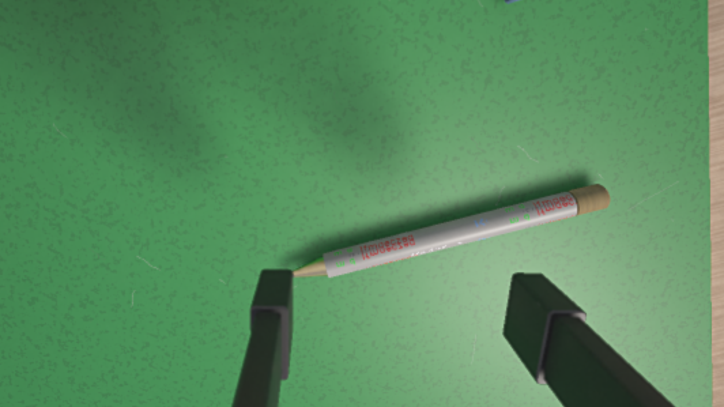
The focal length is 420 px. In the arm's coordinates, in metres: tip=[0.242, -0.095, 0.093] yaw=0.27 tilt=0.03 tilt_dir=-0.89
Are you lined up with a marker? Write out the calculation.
Marker: pixel (457, 232)
Where the gripper would land: (374, 230)
Error right in the picture ≈ 0.036 m
Error up in the picture ≈ 0.005 m
Picture right, in the arm's axes = (cos(yaw), sin(yaw)) = (cos(0.27), sin(0.27)) = (0.964, 0.267)
Picture up, in the arm's axes = (-sin(yaw), cos(yaw)) = (-0.267, 0.964)
Move = error right × picture right + error up × picture up = 0.036 × (0.964, 0.267) + 0.005 × (-0.267, 0.964) = (0.033, 0.014) m
Goal = tip + move = (0.242, -0.095) + (0.033, 0.014) = (0.275, -0.081) m
Length of the move = √(0.033² + 0.014²) = 0.036 m
Lined up (within 0.02 m)? 0.036 ≥ 0.02, so no
